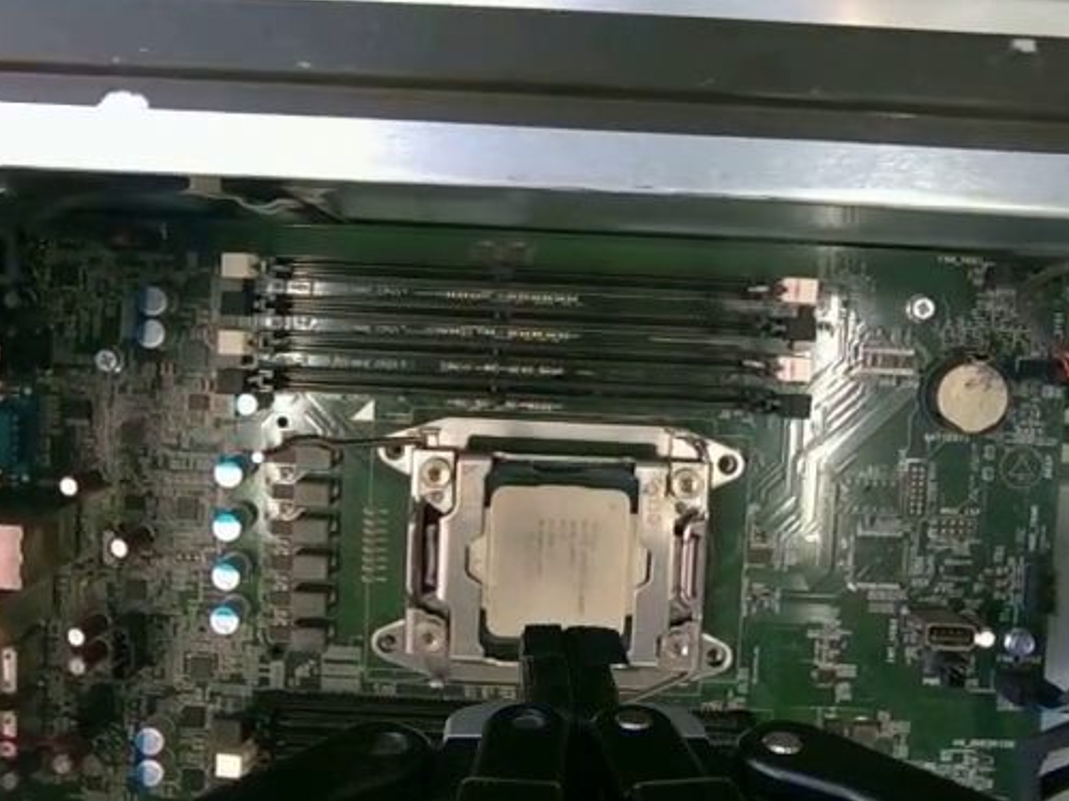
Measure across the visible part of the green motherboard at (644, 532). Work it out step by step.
Actual size ≈ 28.6 cm
Edge pixels: (61, 532), (1052, 532)
Apparent size = 1052 - 61 = 991 px
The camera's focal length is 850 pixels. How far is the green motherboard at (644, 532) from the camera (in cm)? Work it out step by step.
Distance = focal length * actual size / apparent size = 850 * 28.6 / 991 = 24.5 cm
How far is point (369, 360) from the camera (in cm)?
24.1
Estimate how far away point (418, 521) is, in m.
0.239
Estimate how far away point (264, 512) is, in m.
0.244
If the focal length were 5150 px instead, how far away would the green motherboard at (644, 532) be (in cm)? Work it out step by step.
Distance = focal length * actual size / apparent size = 5150 * 28.6 / 991 = 148.6 cm
